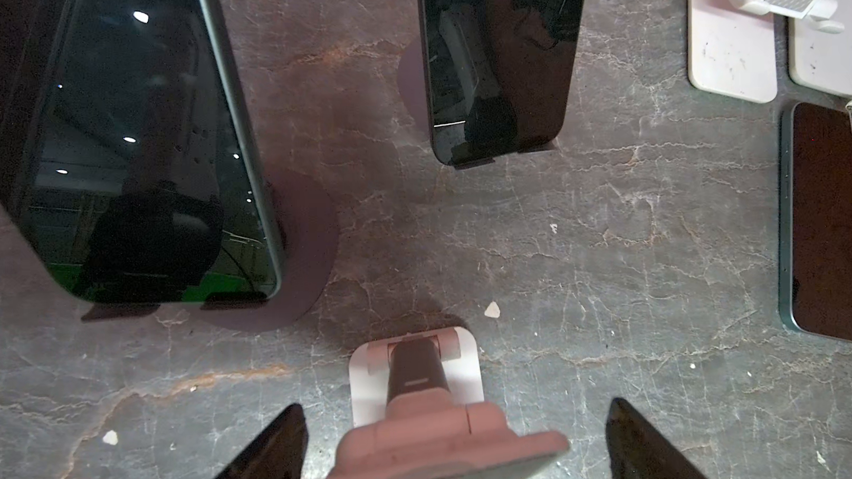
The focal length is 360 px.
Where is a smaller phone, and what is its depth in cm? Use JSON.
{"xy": [831, 161], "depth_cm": 24.3}
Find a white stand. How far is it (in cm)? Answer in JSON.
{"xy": [733, 60], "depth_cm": 24.7}
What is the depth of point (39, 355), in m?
0.17
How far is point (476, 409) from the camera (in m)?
0.10
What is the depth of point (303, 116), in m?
0.20
